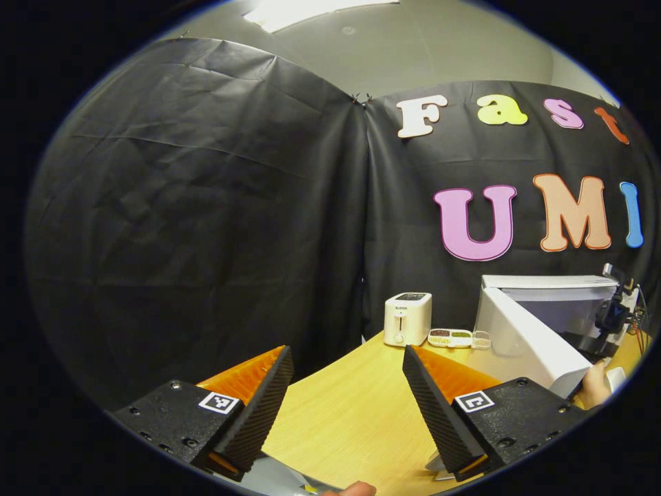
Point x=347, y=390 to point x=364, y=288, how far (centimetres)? 56.8 cm
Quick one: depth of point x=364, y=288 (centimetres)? 89.7 cm
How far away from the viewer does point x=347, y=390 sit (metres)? 0.356 m
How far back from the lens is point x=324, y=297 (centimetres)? 72.6 cm
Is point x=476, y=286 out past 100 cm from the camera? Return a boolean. False
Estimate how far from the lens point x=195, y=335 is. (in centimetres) 40.6 cm
